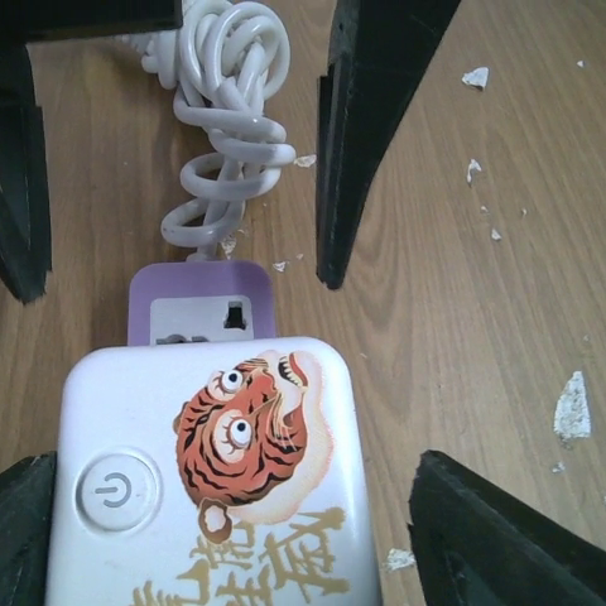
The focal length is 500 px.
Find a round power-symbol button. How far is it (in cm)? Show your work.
Pixel: (119, 491)
Edges: (90, 520), (147, 463)
Size in pixels = √((147 - 90)² + (520 - 463)²) = 81 px
True size ≈ 1.3 cm
Depth = focal length × true size / size in pixels = 500 × 1.3 / 81 = 8.0 cm
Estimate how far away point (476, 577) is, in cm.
7.2
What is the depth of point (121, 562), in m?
0.081
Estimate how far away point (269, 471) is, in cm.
8.6
